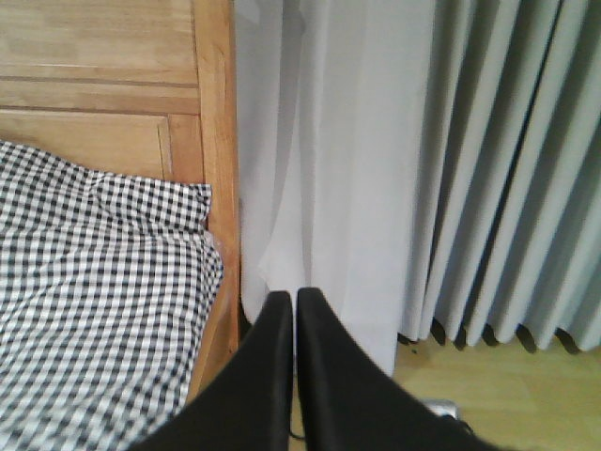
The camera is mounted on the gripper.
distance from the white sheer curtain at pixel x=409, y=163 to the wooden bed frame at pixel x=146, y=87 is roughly 0.57 m
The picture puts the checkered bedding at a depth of 0.76 m.
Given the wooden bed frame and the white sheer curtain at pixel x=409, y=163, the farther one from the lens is the white sheer curtain.
